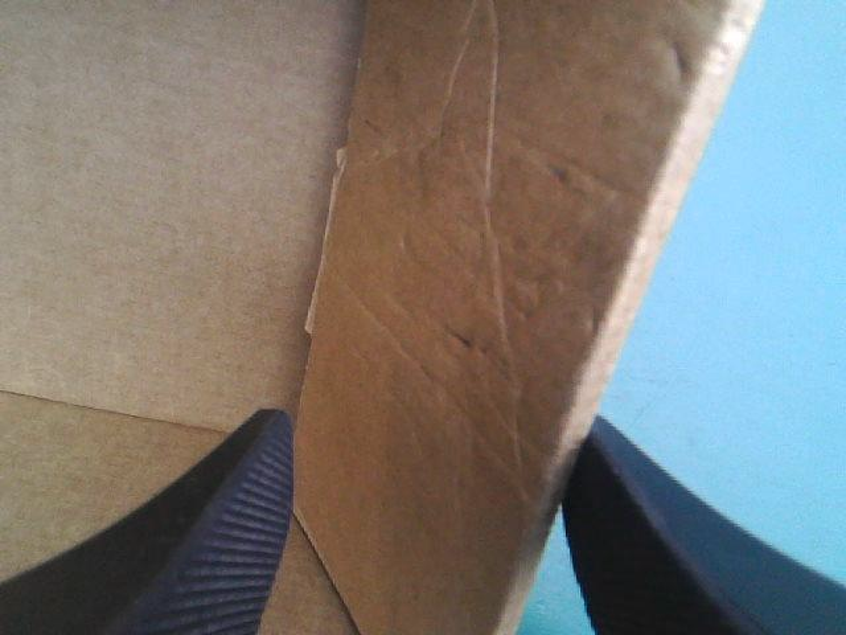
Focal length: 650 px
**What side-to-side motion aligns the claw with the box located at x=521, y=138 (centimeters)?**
1.7 cm to the right or so.

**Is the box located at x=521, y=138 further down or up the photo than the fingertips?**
In the photo, the box located at x=521, y=138 appears further up.

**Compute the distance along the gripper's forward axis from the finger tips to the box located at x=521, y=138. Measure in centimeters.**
1.8 cm.

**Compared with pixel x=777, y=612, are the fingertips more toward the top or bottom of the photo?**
The fingertips are nearer the top of the photo than pixel x=777, y=612.

